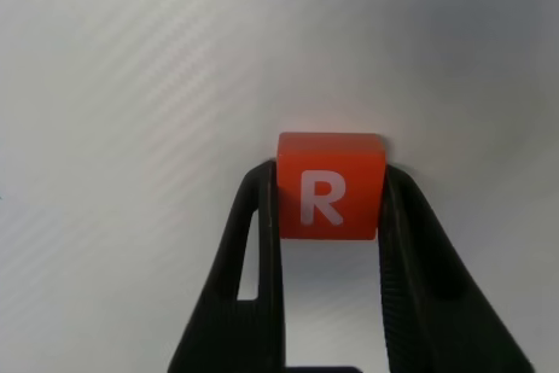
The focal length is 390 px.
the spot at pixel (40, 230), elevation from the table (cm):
0.0
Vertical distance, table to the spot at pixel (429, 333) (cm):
6.1
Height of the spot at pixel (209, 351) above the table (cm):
6.4
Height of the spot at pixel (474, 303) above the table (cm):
5.4
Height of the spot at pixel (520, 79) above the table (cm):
0.0
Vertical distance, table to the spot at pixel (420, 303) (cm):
5.4
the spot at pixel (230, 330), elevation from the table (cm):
5.9
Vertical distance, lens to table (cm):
10.9
